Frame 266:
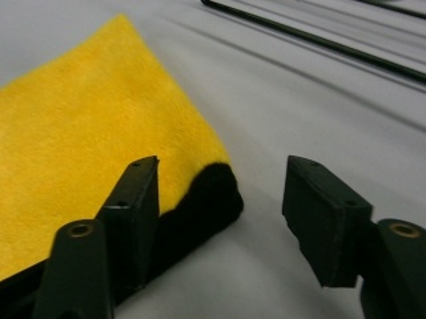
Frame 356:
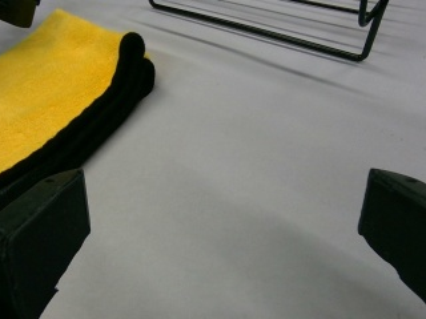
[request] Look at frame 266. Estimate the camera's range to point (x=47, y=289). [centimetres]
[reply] 4.9 cm.
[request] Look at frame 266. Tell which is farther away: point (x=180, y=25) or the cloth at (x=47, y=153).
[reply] Point (x=180, y=25).
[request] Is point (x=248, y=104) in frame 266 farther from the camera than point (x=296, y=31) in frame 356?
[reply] Nope.
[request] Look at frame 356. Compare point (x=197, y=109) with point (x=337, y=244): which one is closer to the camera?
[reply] Point (x=337, y=244).
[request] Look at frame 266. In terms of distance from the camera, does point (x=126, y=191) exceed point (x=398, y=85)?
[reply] Nope.
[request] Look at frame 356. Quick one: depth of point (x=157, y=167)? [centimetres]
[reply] 16.8 cm.
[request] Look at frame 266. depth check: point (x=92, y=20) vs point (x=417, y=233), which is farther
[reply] Point (x=92, y=20).
